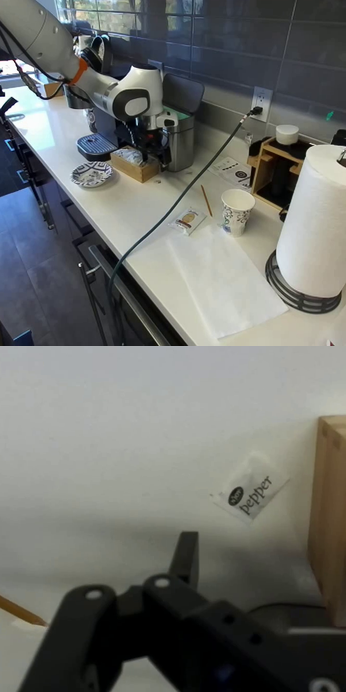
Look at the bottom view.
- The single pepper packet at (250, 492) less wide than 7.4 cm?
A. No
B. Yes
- B
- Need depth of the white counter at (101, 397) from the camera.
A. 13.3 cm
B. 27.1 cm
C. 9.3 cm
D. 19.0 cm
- D
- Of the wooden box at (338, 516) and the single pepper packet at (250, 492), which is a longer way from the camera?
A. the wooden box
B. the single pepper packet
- B
